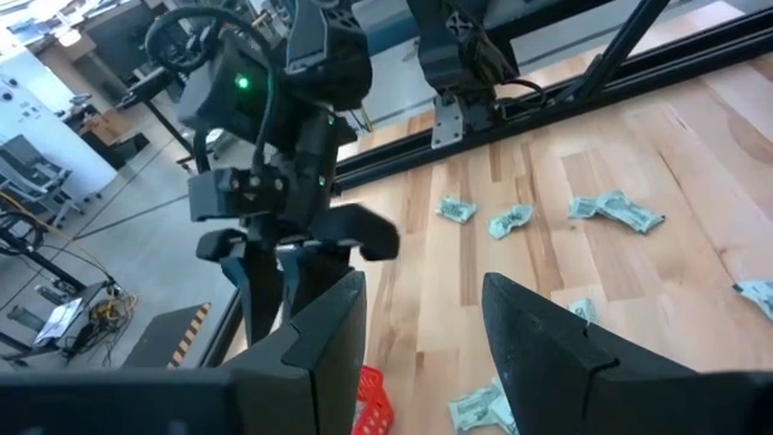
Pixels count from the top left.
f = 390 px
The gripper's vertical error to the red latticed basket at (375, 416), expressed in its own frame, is 19.3cm down.
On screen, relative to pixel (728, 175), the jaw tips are lower.
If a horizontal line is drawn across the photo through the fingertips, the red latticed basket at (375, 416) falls below it.
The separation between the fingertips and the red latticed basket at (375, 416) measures 23.9cm.
